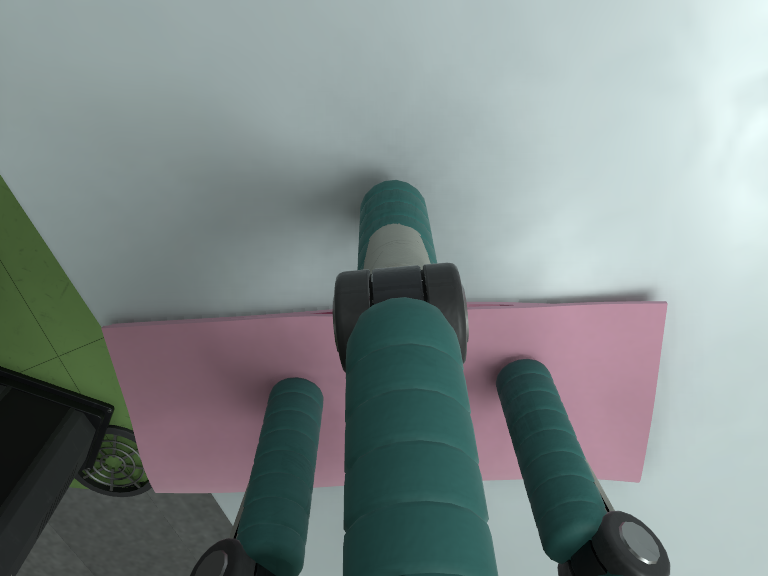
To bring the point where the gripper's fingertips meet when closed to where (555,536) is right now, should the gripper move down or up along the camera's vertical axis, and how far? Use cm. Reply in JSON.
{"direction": "down", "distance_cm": 2.9}

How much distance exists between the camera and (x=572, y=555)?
110 millimetres

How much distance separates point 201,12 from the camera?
112 millimetres

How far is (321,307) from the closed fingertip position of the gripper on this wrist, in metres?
0.026

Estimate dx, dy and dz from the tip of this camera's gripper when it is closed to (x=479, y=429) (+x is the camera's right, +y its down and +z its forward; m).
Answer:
(0.021, 0.021, 0.025)

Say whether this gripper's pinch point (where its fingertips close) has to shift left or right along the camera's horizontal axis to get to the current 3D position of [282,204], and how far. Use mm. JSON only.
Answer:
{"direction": "left", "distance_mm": 28}

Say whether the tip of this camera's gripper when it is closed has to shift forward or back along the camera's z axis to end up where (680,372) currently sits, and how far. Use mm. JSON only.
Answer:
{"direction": "forward", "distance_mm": 21}

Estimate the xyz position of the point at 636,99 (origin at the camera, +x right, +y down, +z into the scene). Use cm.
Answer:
(5.2, -3.9, 12.0)

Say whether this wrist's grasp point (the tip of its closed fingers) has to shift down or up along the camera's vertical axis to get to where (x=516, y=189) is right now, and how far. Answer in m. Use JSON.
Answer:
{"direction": "up", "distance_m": 0.039}

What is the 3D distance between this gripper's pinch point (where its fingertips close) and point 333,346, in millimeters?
21

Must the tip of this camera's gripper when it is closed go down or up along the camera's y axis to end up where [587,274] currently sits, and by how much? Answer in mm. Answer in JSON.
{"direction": "up", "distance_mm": 20}

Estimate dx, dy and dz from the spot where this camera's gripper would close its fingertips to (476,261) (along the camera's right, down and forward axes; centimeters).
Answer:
(1.7, -2.3, 0.5)

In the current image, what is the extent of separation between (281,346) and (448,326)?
0.083 meters

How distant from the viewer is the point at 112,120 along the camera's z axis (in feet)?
0.396

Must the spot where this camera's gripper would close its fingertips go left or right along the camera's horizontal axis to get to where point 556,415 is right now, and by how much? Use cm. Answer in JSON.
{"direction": "right", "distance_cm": 3.3}

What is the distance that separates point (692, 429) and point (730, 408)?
0.011 meters

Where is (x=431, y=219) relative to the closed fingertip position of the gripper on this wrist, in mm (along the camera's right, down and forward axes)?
(6, -33, 0)

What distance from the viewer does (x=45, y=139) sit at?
0.401ft

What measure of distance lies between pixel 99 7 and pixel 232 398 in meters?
0.093

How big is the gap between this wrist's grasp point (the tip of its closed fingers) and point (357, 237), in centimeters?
3.1
